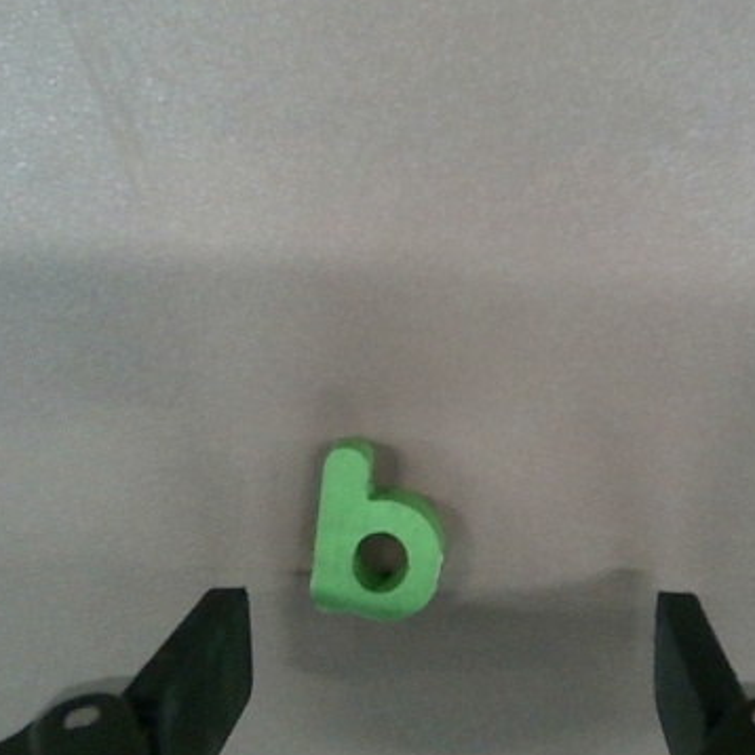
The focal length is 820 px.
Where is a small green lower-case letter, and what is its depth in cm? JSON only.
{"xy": [357, 511], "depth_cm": 14.9}
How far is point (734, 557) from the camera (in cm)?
15.9
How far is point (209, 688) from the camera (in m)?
0.134
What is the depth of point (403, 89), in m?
0.147
